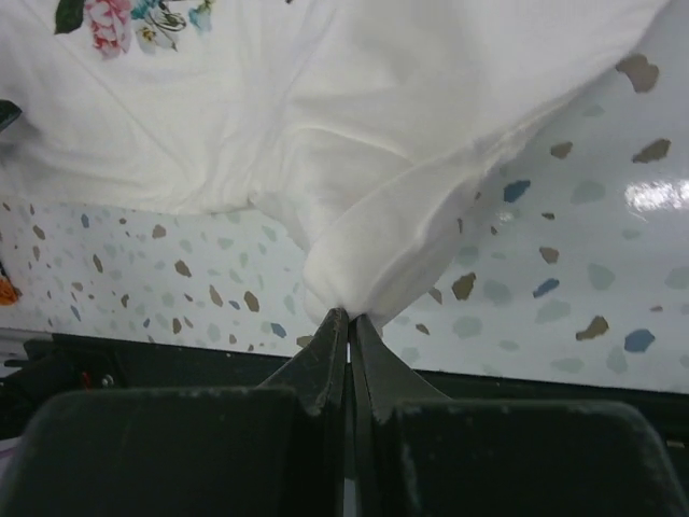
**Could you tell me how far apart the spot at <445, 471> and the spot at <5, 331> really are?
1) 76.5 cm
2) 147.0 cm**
1

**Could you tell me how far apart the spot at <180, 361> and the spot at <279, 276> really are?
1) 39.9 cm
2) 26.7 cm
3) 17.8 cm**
3

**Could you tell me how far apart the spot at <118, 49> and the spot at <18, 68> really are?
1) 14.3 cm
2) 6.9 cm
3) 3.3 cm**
1

